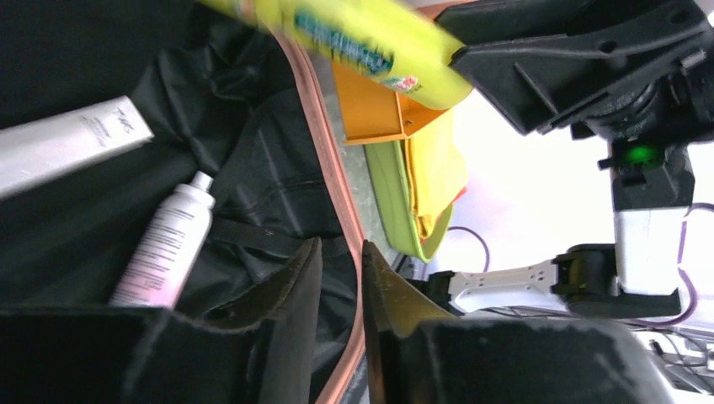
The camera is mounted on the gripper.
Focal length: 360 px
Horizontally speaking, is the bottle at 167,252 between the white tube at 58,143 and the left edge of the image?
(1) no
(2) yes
(1)
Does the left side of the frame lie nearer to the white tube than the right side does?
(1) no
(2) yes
(2)
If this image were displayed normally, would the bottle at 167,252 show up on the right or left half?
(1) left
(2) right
(1)
